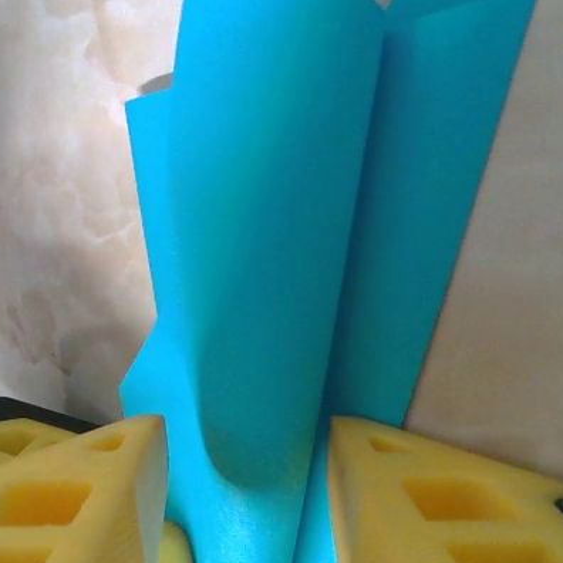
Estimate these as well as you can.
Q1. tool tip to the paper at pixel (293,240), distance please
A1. 4 centimeters.

